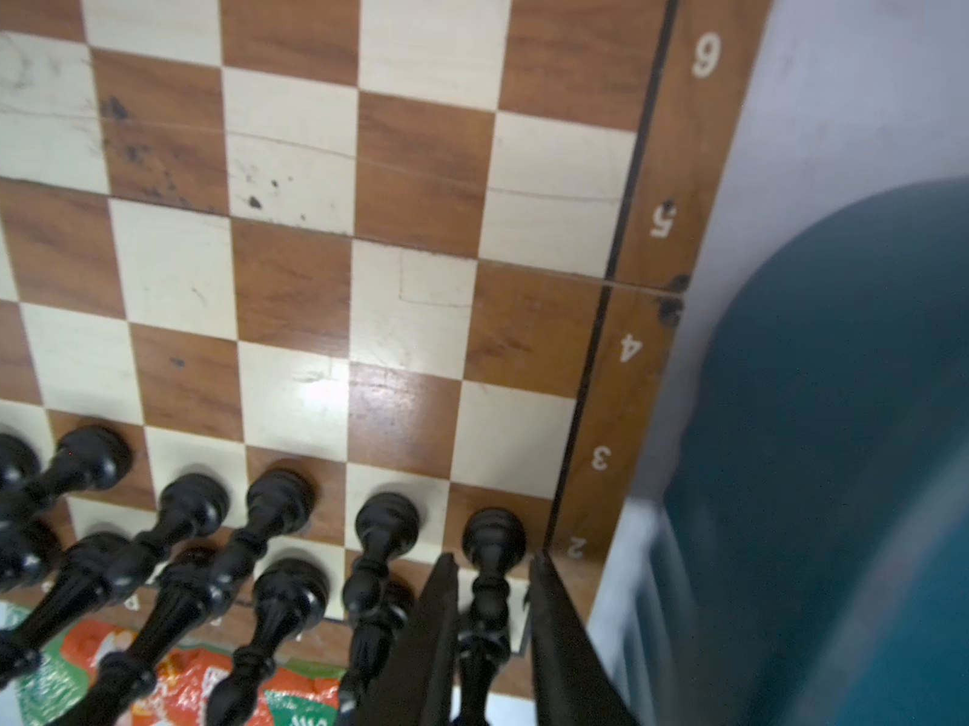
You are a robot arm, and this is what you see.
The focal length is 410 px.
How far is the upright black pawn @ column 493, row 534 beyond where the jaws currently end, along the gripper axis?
6 millimetres.
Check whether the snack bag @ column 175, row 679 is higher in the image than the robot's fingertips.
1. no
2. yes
1. no
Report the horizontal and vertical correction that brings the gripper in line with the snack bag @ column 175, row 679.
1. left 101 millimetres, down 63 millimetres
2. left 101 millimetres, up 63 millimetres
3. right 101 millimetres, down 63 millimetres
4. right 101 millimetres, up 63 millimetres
1. left 101 millimetres, down 63 millimetres
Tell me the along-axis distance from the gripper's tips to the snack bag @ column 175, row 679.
11 millimetres.
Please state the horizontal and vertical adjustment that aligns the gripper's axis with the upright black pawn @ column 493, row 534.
Right 1 millimetre, up 6 millimetres.
